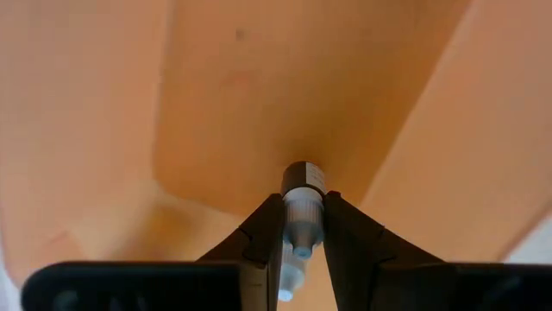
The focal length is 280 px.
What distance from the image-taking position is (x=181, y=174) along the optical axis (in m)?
0.141

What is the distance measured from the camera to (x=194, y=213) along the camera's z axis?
15.1 centimetres

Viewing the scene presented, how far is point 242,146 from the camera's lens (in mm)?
130

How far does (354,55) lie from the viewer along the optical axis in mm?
108

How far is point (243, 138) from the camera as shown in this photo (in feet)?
0.422

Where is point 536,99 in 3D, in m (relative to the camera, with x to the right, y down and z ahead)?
(0.099, -0.022, 0.106)

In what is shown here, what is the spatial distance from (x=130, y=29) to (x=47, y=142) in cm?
7.6

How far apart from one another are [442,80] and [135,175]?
148 millimetres

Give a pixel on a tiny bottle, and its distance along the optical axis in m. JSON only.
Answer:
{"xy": [303, 197], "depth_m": 0.096}

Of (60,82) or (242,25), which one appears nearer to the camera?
(242,25)

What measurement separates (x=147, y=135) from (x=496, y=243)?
0.580 ft

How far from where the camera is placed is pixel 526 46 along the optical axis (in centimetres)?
9.9

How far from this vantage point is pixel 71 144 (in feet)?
0.459

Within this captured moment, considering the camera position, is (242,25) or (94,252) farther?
(94,252)

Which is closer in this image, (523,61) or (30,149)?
(523,61)

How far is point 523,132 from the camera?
0.112 metres

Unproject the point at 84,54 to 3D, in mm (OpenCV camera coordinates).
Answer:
(-87, -46, 123)

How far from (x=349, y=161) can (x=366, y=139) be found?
12mm
